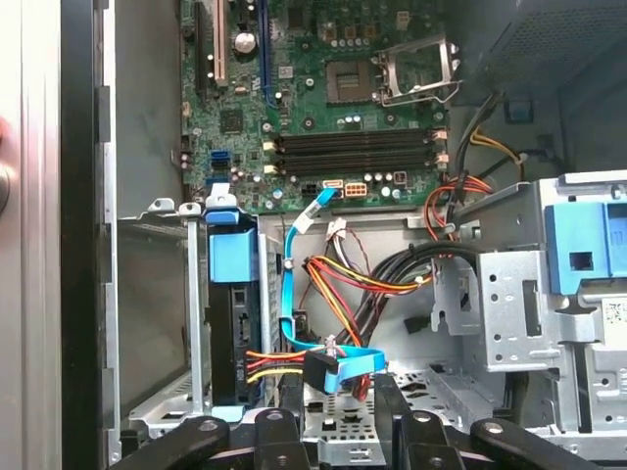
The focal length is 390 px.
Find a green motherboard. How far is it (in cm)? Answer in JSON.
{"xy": [314, 92], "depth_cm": 35.8}
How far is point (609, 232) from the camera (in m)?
0.186
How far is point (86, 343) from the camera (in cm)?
19.5
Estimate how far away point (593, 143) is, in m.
0.313
